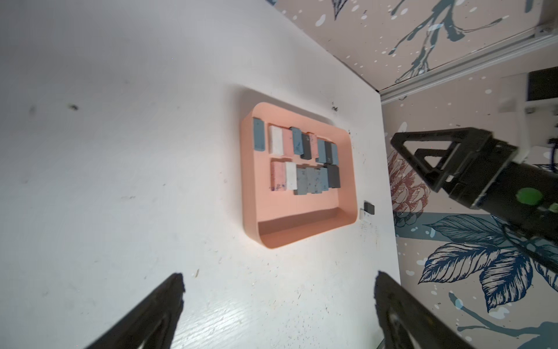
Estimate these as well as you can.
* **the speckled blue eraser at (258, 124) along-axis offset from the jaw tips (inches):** 9.3
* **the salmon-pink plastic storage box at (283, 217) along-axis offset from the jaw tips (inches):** 7.7
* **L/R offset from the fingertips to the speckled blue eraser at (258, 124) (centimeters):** left: 2.9
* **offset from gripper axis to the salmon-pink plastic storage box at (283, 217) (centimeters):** right: 1.0, then down: 12.5
